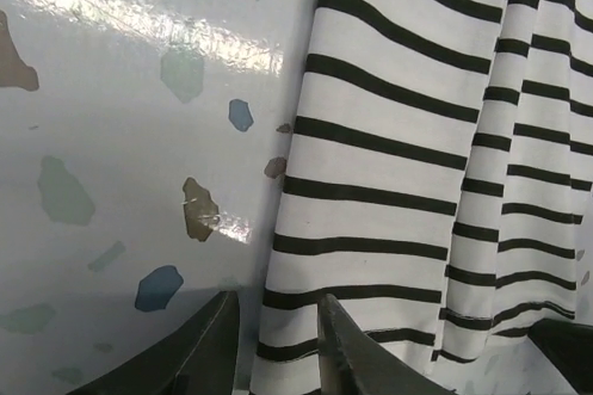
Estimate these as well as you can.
Left or right: where is the striped cloth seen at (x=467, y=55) relative to the jaws?
1) left
2) right
Answer:
2
Quick check: fingertips to the striped cloth, along the approach axis, how far?
1) 0.05 meters
2) 0.12 meters
3) 0.08 meters
4) 0.18 meters
Answer:
3
